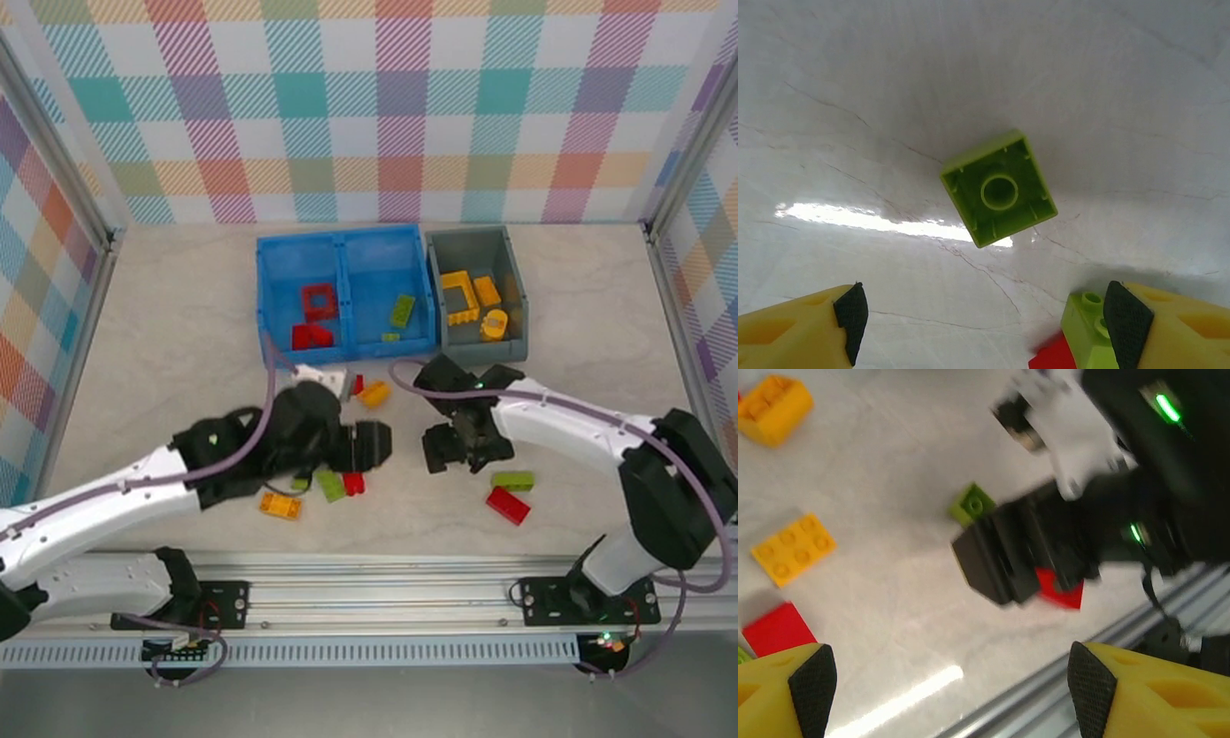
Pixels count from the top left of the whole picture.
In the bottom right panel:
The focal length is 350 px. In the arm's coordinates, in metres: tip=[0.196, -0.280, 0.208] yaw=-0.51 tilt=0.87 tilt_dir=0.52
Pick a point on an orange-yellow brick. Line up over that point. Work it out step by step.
Orange-yellow brick: at (769, 408)
Where the gripper would land: (813, 639)
Gap right in the picture ≈ -0.049 m
Gap up in the picture ≈ 0.153 m
Picture right, in the arm's axes = (cos(yaw), sin(yaw)) = (cos(-0.51), sin(-0.51)) = (0.873, -0.488)
Picture up, in the arm's axes = (-sin(yaw), cos(yaw)) = (0.488, 0.873)
Move = gap right × picture right + gap up × picture up = -0.049 × (0.873, -0.488) + 0.153 × (0.488, 0.873) = (0.032, 0.157) m
Goal = tip + move = (0.196, -0.280) + (0.032, 0.157) = (0.228, -0.123) m
Length of the move = √(0.032² + 0.157²) = 0.160 m
Lined up before moving (within 0.02 m)? 0.160 ≥ 0.02, so no
